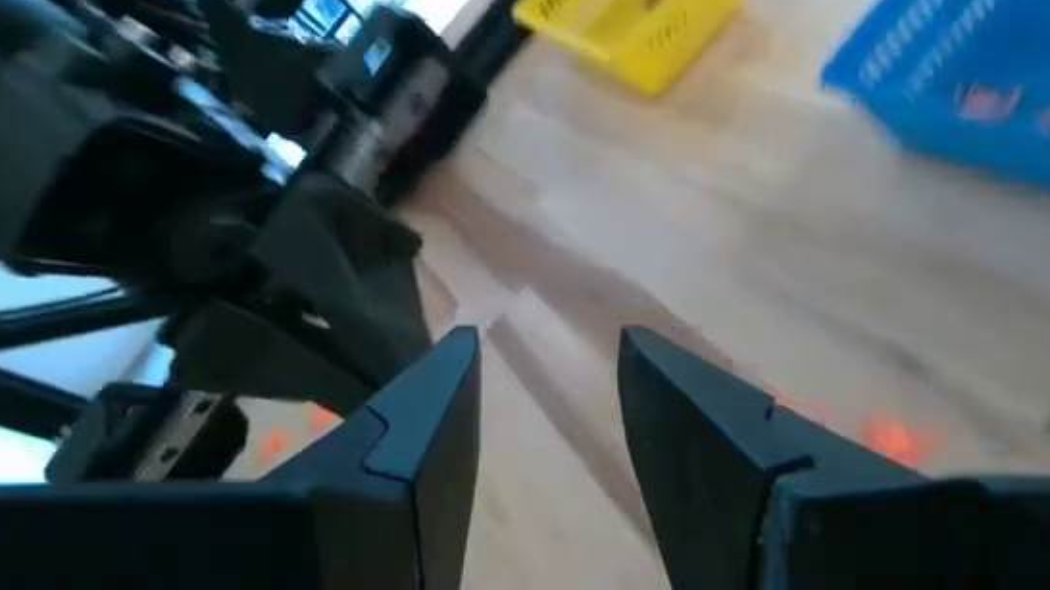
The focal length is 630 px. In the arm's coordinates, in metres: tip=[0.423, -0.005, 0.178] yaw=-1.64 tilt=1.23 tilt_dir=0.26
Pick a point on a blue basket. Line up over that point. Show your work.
Blue basket: pixel (968, 62)
Spot straight below the gripper: (894, 576)
Error right in the image ≈ 0.112 m
Error up in the image ≈ 0.194 m
Image right, in the arm's axes = (cos(yaw), sin(yaw)) = (cos(-1.64), sin(-1.64)) = (-0.069, -0.998)
Image up, in the arm's axes = (-sin(yaw), cos(yaw)) = (0.998, -0.069)
Move = error right · image right + error up · image up = 0.112 · (-0.069, -0.998) + 0.194 · (0.998, -0.069) = (0.186, -0.125) m
Goal = tip + move = (0.423, -0.005) + (0.186, -0.125) = (0.609, -0.130) m
Length of the move = √(0.186² + (-0.125)²) = 0.224 m
Lined up before moving (within 0.02 m)? 0.224 ≥ 0.02, so no
